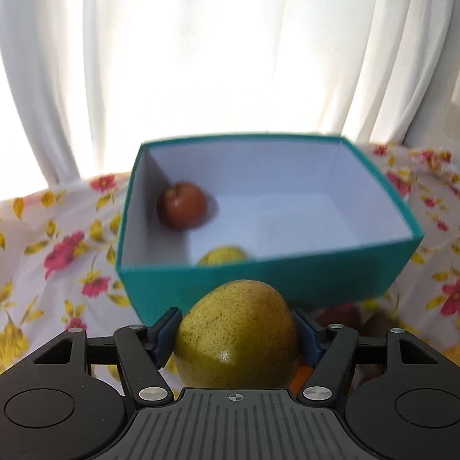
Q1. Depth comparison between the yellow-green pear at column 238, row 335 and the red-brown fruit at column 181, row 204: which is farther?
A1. red-brown fruit

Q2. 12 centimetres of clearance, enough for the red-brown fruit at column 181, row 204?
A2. Yes

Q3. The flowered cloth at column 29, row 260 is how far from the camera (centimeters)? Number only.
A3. 32.6

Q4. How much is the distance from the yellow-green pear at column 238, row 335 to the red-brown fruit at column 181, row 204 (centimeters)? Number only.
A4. 26.8

